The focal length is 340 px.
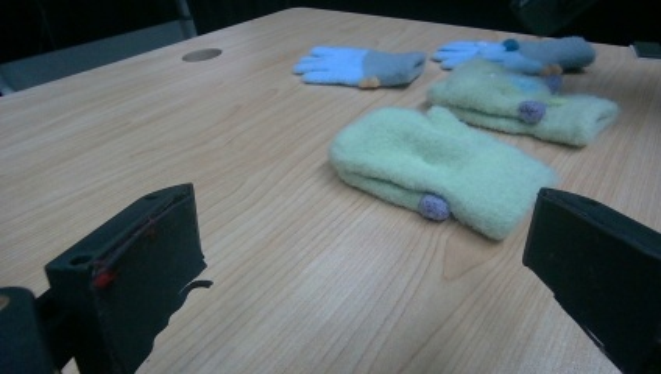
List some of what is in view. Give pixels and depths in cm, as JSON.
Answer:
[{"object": "plain mitten", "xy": [435, 167], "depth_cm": 18.0}]

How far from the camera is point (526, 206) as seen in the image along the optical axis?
0.157 metres

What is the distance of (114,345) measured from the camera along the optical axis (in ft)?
0.200

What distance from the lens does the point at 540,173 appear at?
17.1 centimetres

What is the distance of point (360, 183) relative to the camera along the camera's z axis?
0.630 feet

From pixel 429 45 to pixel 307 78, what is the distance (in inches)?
6.32

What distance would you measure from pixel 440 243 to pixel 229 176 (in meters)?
0.134

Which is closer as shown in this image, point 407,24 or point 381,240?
point 381,240

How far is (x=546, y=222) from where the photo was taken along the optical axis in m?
0.083

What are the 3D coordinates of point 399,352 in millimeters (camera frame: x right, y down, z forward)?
(26, 61, 125)

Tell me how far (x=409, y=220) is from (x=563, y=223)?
0.101m

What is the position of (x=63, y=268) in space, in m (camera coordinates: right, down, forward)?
(-0.045, 0.014, 0.056)

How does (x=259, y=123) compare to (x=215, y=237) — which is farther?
(x=259, y=123)

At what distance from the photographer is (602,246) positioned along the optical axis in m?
0.068

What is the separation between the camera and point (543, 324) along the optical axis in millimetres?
129

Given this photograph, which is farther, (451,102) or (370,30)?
(370,30)

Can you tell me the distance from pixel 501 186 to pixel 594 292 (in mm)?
101

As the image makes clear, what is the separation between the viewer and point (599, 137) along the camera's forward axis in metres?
0.224
